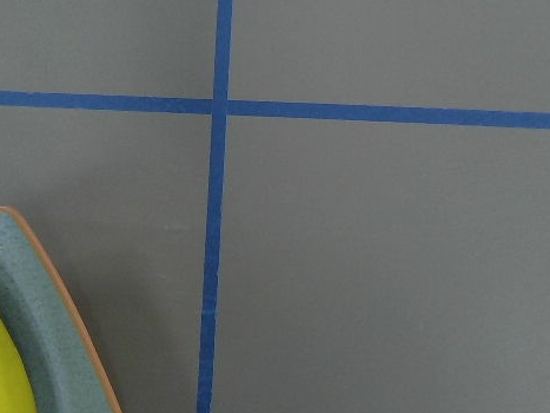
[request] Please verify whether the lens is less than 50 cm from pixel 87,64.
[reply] yep
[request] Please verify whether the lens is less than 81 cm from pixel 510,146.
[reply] yep
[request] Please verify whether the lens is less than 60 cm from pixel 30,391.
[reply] yep
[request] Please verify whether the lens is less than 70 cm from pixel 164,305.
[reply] yep
